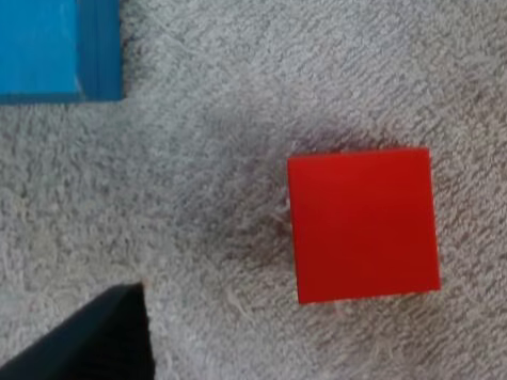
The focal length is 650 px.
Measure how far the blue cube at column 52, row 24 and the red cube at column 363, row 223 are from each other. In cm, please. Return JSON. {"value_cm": 9.3}
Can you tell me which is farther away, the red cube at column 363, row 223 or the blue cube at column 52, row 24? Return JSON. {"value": "red cube"}
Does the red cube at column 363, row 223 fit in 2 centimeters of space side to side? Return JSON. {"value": false}
